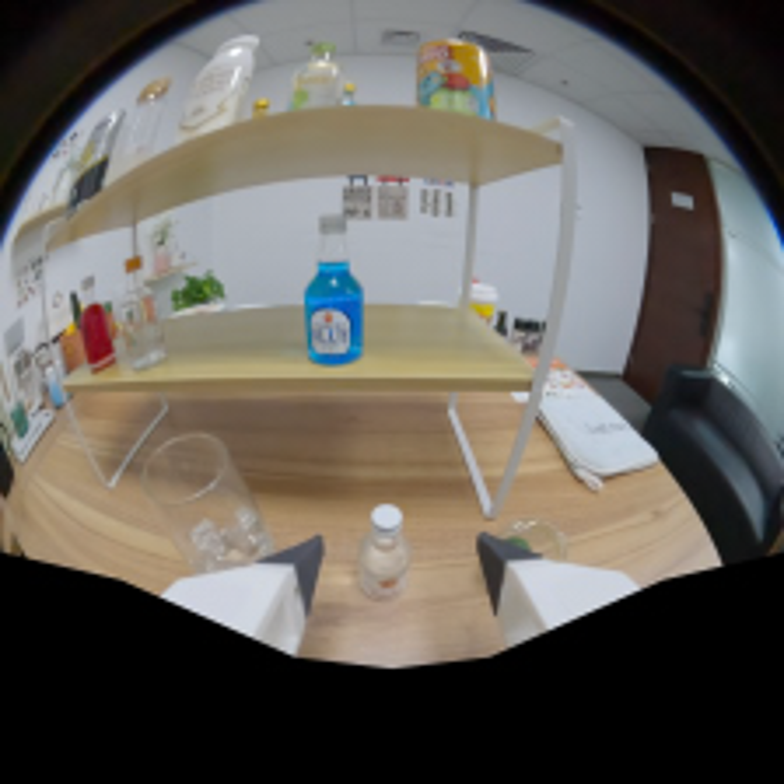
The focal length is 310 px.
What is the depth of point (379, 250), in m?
1.803
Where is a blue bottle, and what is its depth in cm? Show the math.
Pixel: (334, 299)
Edges: (309, 288), (362, 288)
Span in pixels = 362 − 309 = 53 px
Real span ≈ 3.4 cm
Depth = focal length × real span / span in pixels = 310 × 3.4 / 53 = 19.9 cm
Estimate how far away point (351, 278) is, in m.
0.189
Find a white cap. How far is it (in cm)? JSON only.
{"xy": [386, 519], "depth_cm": 16.8}
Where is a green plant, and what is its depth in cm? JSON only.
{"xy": [204, 288], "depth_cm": 118.9}
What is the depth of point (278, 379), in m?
0.190
